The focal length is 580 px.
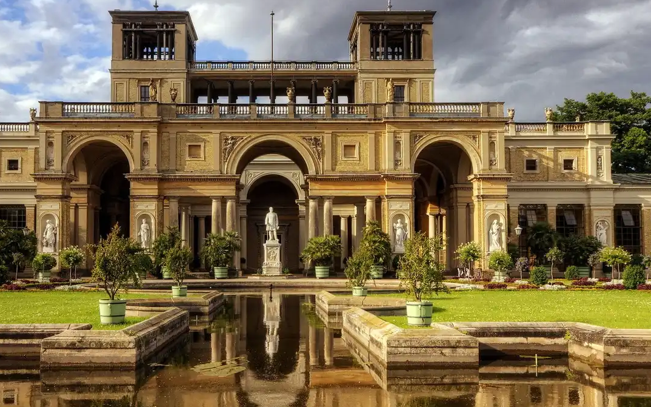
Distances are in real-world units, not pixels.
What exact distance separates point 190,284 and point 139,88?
20.7m

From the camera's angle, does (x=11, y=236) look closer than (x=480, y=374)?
No

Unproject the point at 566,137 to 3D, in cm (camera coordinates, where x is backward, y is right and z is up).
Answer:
(-4464, 1755, 475)

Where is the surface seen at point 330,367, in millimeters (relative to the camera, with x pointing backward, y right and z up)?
(-9782, 67, -2783)

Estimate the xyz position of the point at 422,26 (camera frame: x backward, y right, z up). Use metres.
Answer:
(-44.64, 7.06, 13.07)

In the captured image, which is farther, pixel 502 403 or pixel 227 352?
pixel 227 352

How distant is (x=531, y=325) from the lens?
11.7 meters

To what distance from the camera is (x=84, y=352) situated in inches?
360

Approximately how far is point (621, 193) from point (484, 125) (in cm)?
1447

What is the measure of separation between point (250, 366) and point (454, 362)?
135 inches

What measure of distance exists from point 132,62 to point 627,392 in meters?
40.5

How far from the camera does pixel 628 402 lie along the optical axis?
8.03 m

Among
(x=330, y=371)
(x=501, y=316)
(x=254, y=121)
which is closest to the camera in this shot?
(x=330, y=371)

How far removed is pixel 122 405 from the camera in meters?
7.17

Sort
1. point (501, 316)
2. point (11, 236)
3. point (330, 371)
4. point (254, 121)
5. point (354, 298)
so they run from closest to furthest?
1. point (330, 371)
2. point (501, 316)
3. point (354, 298)
4. point (11, 236)
5. point (254, 121)

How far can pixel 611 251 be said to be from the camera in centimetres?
3175

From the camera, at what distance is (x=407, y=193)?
1413 inches

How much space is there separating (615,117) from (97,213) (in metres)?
45.1

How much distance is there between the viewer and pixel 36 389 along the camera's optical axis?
314 inches

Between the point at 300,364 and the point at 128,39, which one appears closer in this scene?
the point at 300,364

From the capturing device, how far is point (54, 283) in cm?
2675

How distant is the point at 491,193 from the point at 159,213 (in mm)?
20306

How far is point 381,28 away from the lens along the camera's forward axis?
4452 cm
